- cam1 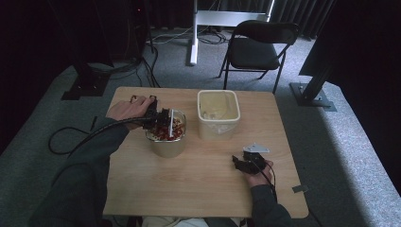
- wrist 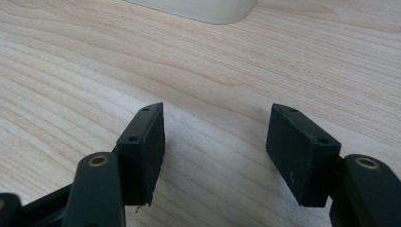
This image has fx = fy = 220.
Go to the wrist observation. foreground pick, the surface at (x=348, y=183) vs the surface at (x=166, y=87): the surface at (x=348, y=183)
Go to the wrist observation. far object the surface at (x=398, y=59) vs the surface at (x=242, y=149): the surface at (x=398, y=59)
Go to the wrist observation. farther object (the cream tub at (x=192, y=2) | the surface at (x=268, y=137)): the cream tub at (x=192, y=2)
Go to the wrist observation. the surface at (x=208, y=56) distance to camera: 13.8cm
